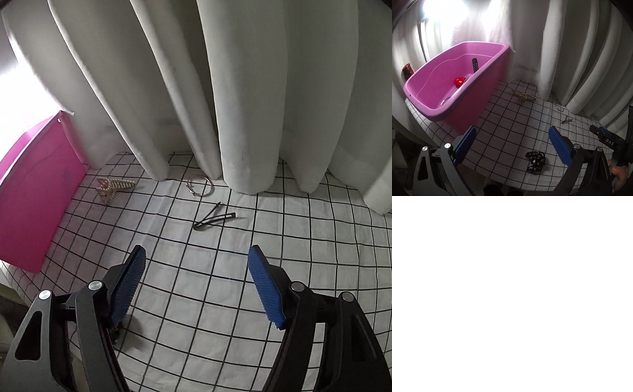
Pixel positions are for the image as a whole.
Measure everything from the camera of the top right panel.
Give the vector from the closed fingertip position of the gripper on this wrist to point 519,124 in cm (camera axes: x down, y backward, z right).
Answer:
(5.1, -19.1, 2.7)

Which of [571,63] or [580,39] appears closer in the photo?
[580,39]

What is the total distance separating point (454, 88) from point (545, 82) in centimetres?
40.9

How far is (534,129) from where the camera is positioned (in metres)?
0.316

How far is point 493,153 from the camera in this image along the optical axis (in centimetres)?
24.4

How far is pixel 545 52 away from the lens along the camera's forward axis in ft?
0.957

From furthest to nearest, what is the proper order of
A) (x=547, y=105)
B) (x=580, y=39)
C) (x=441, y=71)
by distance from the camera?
(x=547, y=105), (x=441, y=71), (x=580, y=39)

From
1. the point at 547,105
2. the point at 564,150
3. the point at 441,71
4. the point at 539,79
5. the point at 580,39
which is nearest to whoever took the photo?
the point at 564,150

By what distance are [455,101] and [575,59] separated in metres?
0.384

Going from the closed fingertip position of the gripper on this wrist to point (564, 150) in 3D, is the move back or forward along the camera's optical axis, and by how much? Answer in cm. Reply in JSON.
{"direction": "back", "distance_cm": 6.4}

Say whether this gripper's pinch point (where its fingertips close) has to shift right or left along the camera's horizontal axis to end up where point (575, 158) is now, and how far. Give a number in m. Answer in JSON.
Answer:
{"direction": "right", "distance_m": 0.051}

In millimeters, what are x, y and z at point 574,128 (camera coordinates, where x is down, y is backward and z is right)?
(125, -335, 278)

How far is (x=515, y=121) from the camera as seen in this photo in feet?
1.075

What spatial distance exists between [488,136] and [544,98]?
0.926 ft

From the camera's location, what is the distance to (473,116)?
254mm

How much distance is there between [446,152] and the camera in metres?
0.054

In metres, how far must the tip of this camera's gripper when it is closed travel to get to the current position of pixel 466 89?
0.097

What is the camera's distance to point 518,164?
0.749 ft

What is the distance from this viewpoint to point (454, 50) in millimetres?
309

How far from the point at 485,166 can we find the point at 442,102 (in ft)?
1.021

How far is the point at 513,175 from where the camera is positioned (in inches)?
7.94

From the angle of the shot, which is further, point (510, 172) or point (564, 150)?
point (510, 172)

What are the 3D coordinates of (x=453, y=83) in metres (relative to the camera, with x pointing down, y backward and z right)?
(-0.082, -0.380, -0.282)

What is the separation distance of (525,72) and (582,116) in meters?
0.382

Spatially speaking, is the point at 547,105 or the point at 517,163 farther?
the point at 547,105

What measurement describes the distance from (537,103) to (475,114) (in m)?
0.255

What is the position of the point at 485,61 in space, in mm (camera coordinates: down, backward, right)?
(-179, -392, -124)
